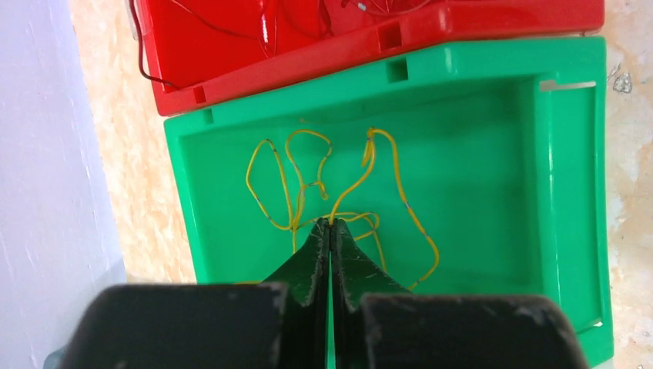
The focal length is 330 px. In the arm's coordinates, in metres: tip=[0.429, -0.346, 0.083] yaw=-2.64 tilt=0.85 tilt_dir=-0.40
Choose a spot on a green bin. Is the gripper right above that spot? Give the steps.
Green bin: pixel (573, 193)
Spot straight below the gripper: (388, 199)
Offset right in the image ≈ 0.086 m
Offset up in the image ≈ 0.024 m
Image right, in the arm's axes = (cos(yaw), sin(yaw)) = (cos(-2.64), sin(-2.64)) = (-0.877, -0.481)
Image up, in the arm's axes = (-sin(yaw), cos(yaw)) = (0.481, -0.877)
Move = offset right * image right + offset up * image up = 0.086 * (-0.877, -0.481) + 0.024 * (0.481, -0.877) = (-0.064, -0.062) m
Goal = tip + move = (0.429, -0.346) + (-0.064, -0.062) = (0.365, -0.408) m
Distance to move = sqrt((-0.064)^2 + (-0.062)^2) = 0.089 m
Lined up (within 0.02 m)? 0.089 >= 0.02, so no
